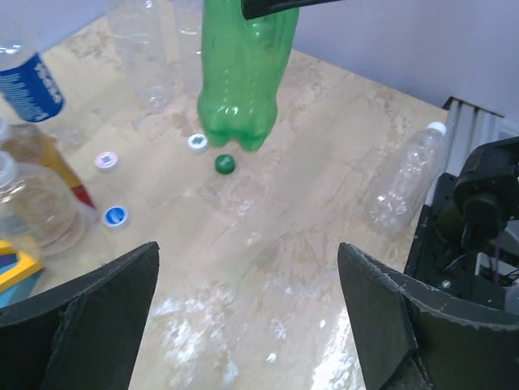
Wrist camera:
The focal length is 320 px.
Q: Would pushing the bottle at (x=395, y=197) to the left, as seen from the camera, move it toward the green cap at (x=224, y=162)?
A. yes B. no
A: A
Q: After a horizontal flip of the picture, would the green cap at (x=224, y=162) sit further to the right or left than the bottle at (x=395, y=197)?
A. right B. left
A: A
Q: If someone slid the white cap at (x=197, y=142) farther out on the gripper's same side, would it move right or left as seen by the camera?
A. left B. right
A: A
